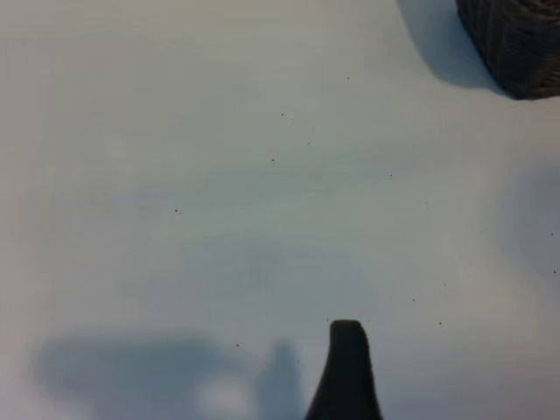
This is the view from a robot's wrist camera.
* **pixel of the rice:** not in frame
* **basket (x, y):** x=516, y=45
